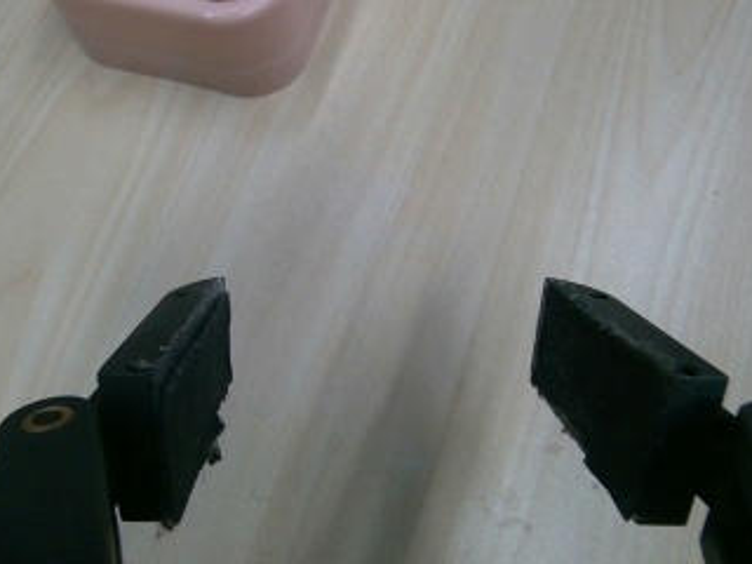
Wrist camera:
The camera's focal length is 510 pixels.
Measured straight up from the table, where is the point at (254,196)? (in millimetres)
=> 0 millimetres.
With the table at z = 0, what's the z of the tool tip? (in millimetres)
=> 38 millimetres.
